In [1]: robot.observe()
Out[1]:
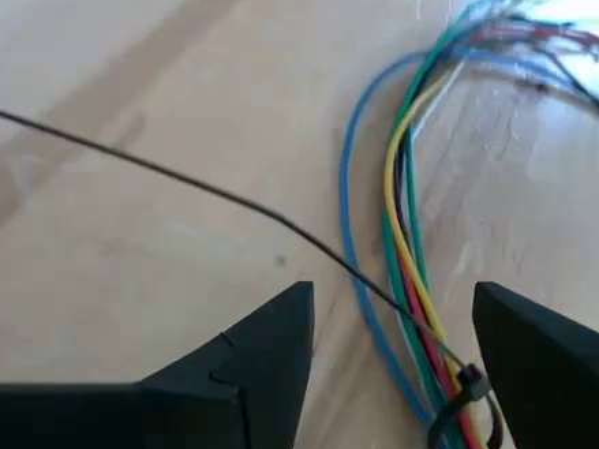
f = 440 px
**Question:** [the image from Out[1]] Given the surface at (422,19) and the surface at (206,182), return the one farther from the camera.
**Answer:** the surface at (422,19)

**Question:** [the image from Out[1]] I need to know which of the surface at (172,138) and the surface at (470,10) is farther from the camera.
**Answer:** the surface at (470,10)

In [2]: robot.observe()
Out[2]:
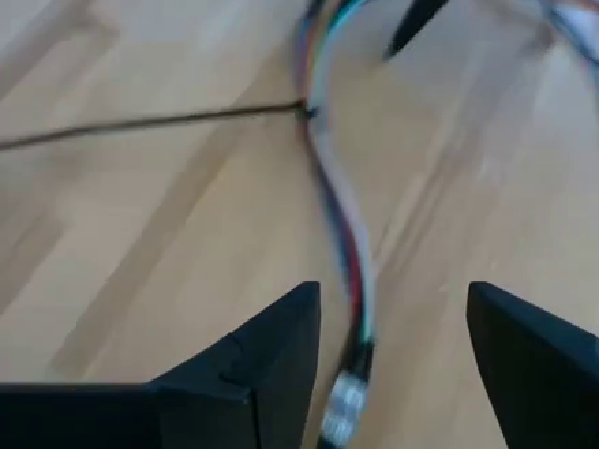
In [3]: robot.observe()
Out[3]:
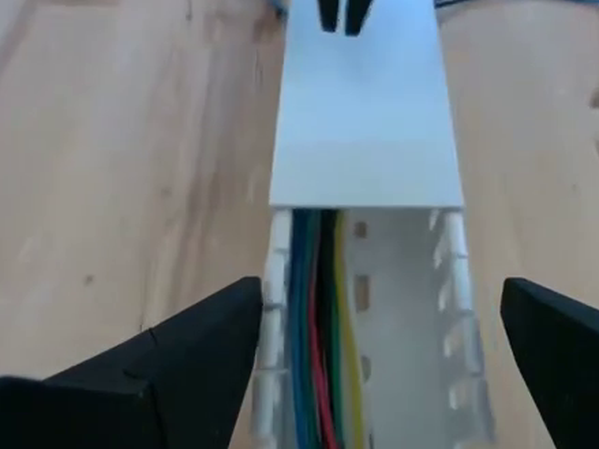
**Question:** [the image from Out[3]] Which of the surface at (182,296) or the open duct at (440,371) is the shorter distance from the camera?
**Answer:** the open duct at (440,371)

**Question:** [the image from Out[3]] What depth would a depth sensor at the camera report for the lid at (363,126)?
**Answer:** about 12.4 cm

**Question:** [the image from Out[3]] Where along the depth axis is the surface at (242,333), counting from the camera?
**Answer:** about 9.3 cm

